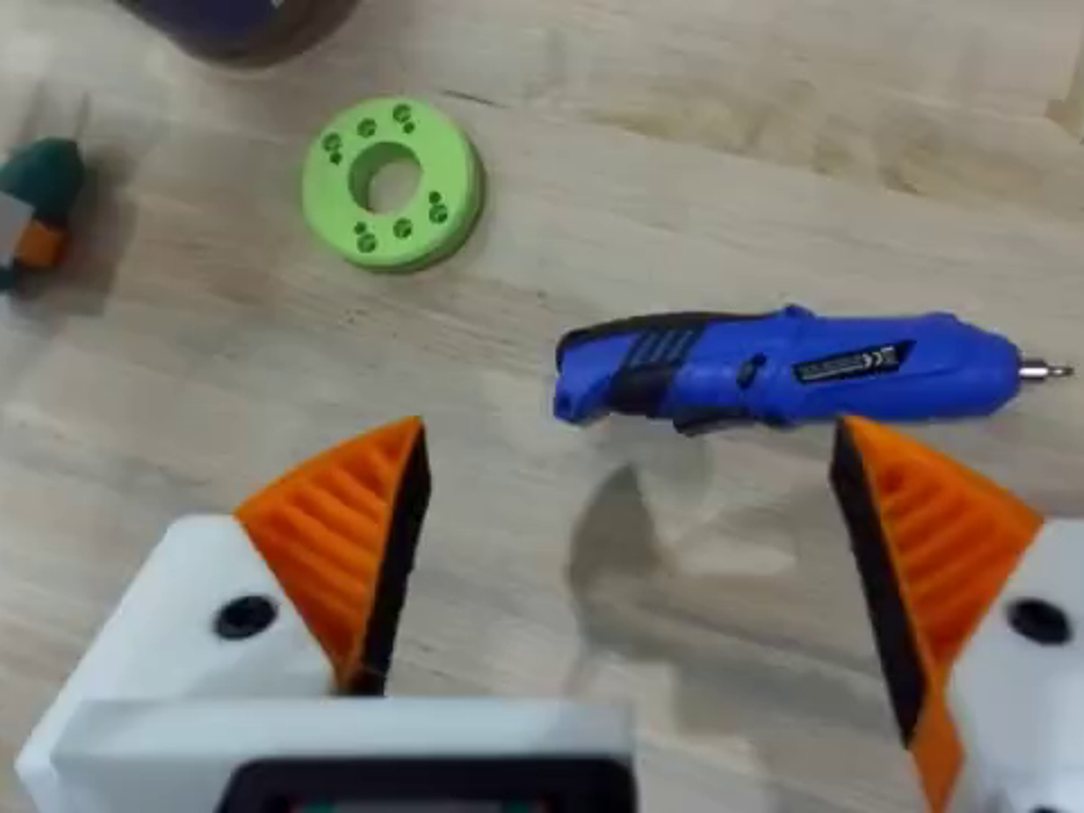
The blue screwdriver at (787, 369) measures 4.9 centimeters across.
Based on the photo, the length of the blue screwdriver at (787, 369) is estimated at 19.7 centimeters.
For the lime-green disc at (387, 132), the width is 9.0 centimeters.
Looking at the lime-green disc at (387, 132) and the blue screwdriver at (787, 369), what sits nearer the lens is the blue screwdriver.
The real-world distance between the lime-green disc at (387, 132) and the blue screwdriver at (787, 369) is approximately 23.1 centimeters.
